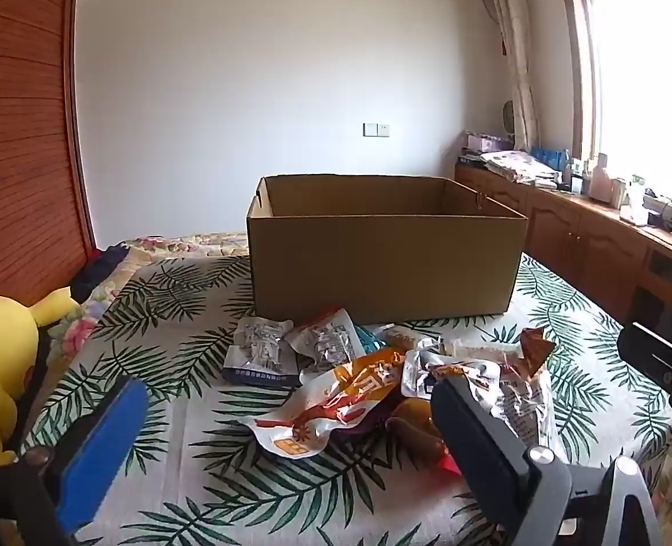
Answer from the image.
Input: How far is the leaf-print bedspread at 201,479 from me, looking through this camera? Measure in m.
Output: 0.2 metres
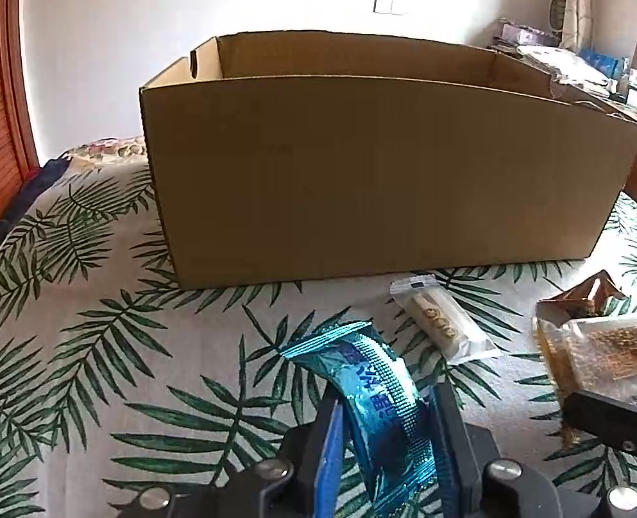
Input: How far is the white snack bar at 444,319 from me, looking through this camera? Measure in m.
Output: 0.2 metres
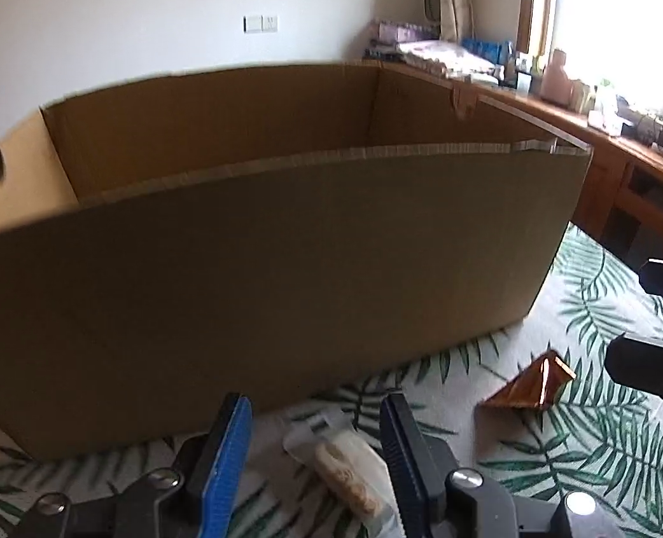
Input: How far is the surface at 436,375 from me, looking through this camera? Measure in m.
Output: 0.2 metres
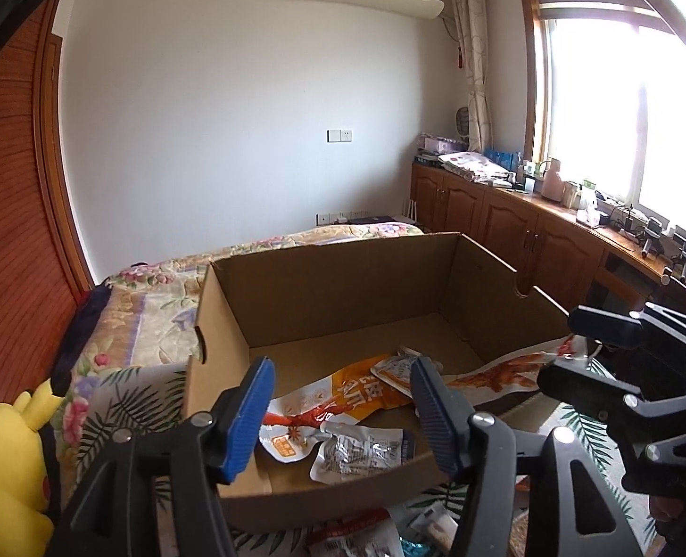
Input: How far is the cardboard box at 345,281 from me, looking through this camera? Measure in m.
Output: 0.3 metres
